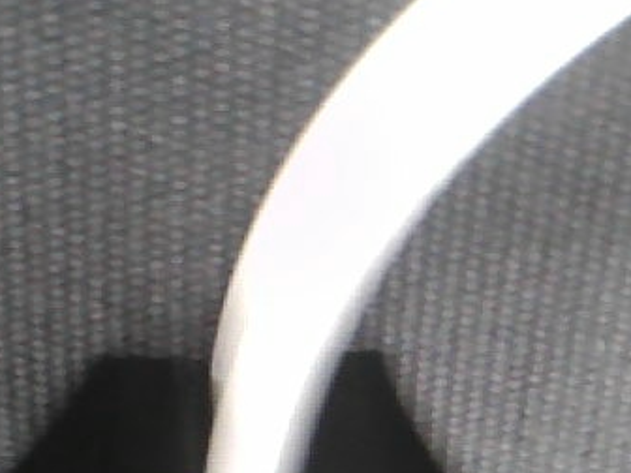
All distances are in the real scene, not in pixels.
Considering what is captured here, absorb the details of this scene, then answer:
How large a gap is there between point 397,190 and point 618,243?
37 mm

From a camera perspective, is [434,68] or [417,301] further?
[417,301]

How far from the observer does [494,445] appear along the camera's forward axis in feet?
0.422

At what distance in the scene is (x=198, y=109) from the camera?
10.5 centimetres

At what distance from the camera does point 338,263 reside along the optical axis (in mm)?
97

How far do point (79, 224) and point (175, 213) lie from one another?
1.2cm

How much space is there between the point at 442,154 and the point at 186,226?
0.033 m

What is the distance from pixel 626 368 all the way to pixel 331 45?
0.190ft

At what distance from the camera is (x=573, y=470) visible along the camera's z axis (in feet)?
0.431

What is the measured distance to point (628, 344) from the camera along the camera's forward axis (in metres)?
0.124

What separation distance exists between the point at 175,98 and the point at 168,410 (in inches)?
1.37

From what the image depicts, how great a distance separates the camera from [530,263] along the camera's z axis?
11.8 cm

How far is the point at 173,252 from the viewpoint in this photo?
0.112 m

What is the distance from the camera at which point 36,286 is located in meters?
0.112

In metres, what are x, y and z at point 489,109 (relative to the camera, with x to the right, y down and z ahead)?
(0.017, -0.013, 0.094)

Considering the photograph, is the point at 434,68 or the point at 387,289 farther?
the point at 387,289

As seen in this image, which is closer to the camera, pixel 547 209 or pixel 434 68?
pixel 434 68

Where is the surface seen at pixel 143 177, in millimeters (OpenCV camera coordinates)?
(-20, -7, 108)

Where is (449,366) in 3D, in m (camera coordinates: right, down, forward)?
(0.017, 0.016, 0.123)

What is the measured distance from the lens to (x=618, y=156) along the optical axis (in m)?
0.113

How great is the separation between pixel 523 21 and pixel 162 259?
1.99 inches
